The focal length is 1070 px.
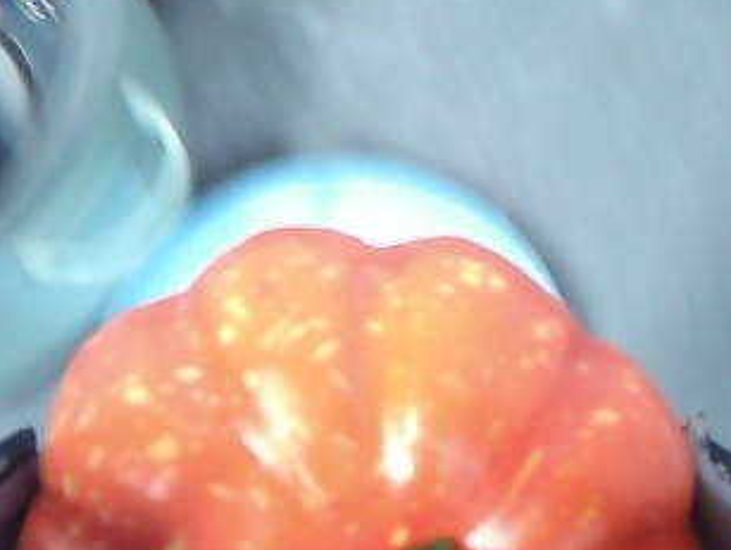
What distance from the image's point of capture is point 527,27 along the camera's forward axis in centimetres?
50.3

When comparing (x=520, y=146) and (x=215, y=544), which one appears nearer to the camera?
(x=215, y=544)

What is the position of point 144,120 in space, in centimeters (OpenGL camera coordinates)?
(-7.8, 5.4, -37.5)

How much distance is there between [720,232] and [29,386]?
0.310m

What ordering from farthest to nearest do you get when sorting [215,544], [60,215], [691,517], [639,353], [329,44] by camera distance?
[329,44]
[639,353]
[60,215]
[691,517]
[215,544]

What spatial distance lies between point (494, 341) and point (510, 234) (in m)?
0.351

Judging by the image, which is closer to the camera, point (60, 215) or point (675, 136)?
point (60, 215)

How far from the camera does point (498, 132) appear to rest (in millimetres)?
489

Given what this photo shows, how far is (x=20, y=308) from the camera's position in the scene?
381 millimetres

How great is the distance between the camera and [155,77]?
1.276ft

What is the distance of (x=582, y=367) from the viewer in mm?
121

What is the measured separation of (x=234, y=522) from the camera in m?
0.106

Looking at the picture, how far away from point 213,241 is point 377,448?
35.7cm

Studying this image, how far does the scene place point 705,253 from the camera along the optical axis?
474 millimetres

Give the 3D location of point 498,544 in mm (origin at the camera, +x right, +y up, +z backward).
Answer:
(13, -27, -108)

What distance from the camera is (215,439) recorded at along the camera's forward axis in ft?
0.360

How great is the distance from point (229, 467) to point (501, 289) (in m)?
0.035

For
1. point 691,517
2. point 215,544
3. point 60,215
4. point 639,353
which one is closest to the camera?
point 215,544

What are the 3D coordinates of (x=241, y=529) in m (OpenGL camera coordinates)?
(-0.012, -0.025, -0.106)

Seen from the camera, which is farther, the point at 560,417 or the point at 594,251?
the point at 594,251

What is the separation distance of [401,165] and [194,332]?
374mm

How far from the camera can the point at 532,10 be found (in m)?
0.504

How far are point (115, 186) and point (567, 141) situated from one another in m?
0.215
